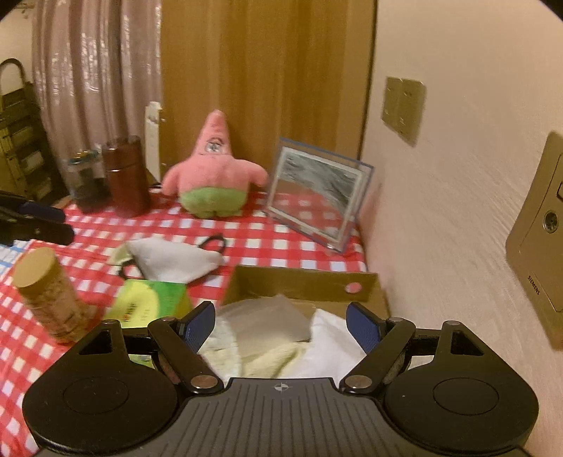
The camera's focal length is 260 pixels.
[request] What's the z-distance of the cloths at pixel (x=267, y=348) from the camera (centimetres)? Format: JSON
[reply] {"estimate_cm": 26.8}
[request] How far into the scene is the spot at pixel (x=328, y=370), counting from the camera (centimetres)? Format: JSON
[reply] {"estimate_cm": 24.0}
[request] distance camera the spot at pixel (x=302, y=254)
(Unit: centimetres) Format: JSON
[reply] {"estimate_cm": 51.0}
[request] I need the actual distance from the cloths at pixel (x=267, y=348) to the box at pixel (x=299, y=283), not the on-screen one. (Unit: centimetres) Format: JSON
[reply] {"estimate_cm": 14.4}
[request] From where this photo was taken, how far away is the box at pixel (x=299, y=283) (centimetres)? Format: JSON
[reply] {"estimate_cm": 39.5}
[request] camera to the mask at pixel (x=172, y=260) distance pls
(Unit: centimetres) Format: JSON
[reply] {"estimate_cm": 43.0}
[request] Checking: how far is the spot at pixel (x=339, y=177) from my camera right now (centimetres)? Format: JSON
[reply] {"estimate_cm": 46.9}
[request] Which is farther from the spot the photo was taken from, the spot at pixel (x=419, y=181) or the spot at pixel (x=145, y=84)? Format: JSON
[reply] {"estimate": "spot at pixel (x=145, y=84)"}
